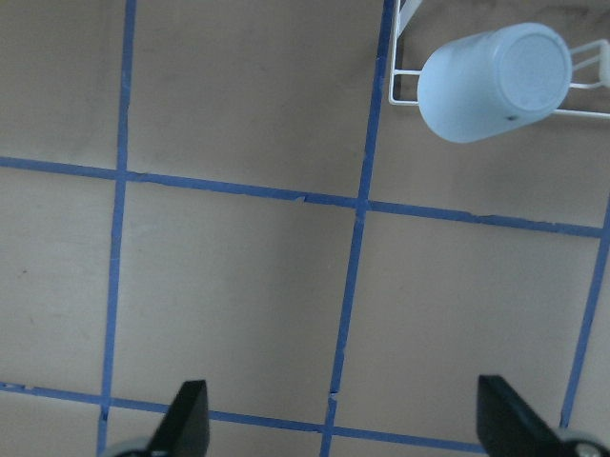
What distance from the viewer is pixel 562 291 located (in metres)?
0.438

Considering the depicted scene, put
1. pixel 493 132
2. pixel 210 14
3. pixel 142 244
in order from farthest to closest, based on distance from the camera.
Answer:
pixel 142 244 > pixel 210 14 > pixel 493 132

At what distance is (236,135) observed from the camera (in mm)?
429

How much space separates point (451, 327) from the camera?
0.447 m

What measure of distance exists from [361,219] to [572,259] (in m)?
0.210

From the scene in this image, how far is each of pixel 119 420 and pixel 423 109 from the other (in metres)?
0.437

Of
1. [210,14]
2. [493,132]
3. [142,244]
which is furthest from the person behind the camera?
[142,244]

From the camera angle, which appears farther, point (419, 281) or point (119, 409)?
point (119, 409)

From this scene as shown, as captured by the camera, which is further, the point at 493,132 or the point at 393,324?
the point at 393,324

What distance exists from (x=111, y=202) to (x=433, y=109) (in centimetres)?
31.7

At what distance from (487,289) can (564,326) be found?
3.43 inches

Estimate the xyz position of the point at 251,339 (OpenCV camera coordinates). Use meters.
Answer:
(-0.058, 0.114, 0.457)

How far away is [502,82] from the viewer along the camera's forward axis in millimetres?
259

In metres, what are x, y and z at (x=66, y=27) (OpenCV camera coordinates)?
(-0.230, -0.193, 0.421)

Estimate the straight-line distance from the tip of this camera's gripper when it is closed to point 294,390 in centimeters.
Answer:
32.4

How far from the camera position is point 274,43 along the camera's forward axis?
0.416 m

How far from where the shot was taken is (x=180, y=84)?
42.4 centimetres

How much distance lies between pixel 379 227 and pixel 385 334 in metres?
0.111

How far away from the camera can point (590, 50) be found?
1.337 feet

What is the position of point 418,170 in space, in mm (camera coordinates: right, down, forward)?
(108, -56, 427)

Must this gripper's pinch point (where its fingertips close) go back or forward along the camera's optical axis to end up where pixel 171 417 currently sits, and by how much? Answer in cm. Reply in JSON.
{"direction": "back", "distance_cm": 3.9}

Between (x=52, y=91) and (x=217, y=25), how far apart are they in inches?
6.85

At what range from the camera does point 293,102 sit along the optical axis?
423mm

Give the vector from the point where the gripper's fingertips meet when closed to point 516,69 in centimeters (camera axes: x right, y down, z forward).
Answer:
(11.1, -15.1, 9.9)

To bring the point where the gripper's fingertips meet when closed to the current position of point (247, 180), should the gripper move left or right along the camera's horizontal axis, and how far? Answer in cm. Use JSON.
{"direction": "left", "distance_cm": 7.0}

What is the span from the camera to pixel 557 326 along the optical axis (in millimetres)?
443
